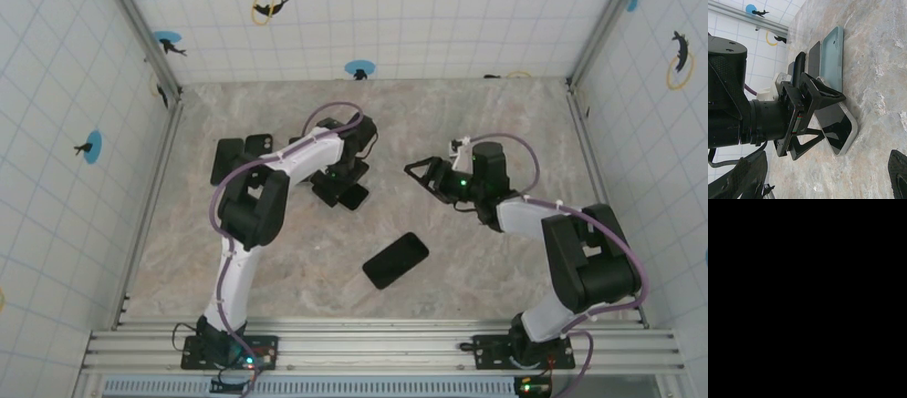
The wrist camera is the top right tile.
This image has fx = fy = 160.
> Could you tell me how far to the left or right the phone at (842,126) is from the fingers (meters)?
0.023 m right.
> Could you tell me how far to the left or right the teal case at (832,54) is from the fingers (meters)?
0.010 m right.
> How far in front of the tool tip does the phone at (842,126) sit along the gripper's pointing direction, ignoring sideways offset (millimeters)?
143 mm.
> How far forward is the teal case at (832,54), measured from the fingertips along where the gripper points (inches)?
10.8 in.
